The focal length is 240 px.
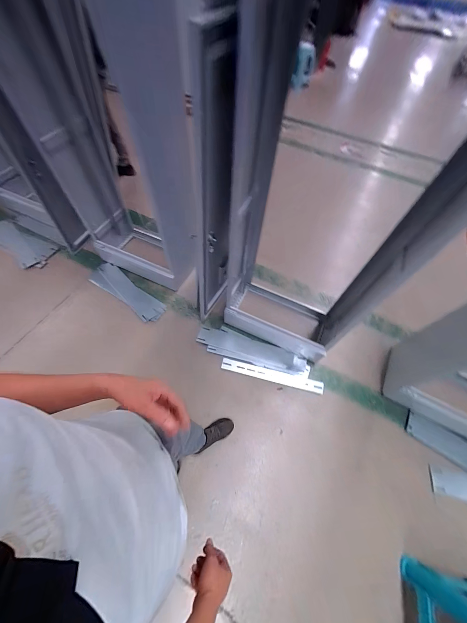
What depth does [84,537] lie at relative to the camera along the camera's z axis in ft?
0.703

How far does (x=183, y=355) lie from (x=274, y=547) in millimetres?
1075

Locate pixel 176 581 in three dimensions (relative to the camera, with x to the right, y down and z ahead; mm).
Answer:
(-243, 1160, 1012)

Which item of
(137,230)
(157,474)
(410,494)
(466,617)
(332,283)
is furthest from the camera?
(332,283)

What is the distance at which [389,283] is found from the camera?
1.080m

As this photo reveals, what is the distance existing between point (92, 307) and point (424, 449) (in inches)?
90.64

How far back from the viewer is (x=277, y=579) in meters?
1.049

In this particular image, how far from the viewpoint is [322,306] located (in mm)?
1748

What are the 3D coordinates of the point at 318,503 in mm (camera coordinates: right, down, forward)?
(436, 978, 1204)

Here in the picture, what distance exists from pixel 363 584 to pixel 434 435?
32.29 inches

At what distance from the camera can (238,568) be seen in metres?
1.068

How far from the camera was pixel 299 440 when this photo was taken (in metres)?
1.343

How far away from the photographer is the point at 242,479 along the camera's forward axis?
1.260 m

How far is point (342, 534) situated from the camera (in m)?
1.139

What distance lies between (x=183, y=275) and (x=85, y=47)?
1.266 meters

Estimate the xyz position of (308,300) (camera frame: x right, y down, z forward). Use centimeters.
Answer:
(56.5, -8.1, 178.2)

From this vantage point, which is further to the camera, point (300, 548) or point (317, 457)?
point (317, 457)

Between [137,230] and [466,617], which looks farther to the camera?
[137,230]

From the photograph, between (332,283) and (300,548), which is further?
(332,283)

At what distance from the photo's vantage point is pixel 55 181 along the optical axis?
1385mm

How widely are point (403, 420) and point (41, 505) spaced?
174.9 centimetres

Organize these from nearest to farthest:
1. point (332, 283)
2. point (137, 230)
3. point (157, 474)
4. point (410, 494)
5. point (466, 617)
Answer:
1. point (157, 474)
2. point (466, 617)
3. point (410, 494)
4. point (137, 230)
5. point (332, 283)

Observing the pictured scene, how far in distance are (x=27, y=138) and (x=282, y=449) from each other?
2.078 metres
